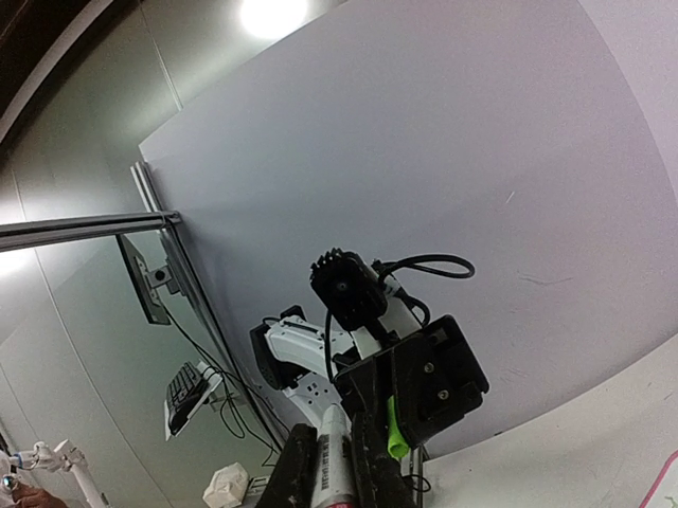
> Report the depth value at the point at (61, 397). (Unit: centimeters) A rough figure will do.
about 162 centimeters
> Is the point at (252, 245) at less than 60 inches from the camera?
yes
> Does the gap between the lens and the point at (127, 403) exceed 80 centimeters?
yes
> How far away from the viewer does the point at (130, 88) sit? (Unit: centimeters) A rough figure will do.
about 122 centimeters
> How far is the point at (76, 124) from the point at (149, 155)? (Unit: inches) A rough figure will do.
about 37 inches
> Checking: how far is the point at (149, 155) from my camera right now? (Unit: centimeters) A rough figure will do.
about 80 centimeters
